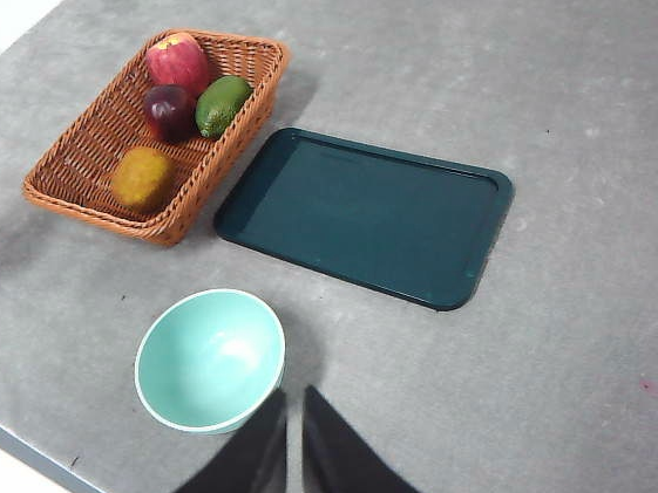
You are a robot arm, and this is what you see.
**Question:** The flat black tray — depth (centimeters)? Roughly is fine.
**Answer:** 52 cm

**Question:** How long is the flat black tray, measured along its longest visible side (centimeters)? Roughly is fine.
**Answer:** 27 cm

